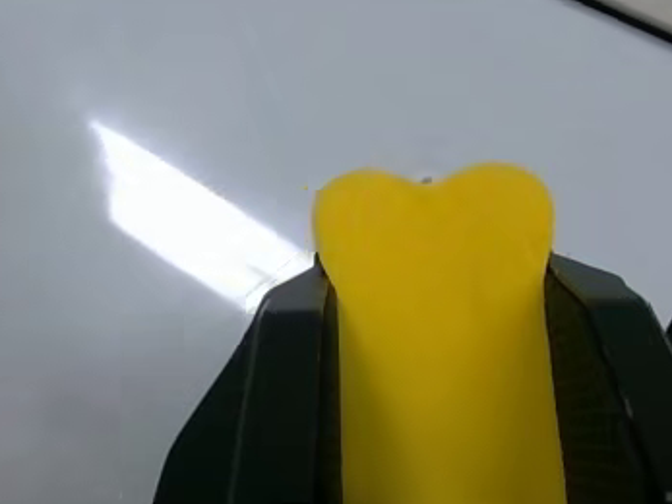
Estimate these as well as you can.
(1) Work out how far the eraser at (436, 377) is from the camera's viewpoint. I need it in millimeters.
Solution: Approx. 93 mm.
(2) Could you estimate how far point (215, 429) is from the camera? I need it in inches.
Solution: Approx. 3 in.
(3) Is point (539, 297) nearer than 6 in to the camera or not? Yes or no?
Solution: Yes.
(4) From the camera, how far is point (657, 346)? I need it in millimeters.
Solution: Approx. 74 mm.
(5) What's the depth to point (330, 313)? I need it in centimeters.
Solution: Approx. 9 cm.
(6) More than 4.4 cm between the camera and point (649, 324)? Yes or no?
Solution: Yes.
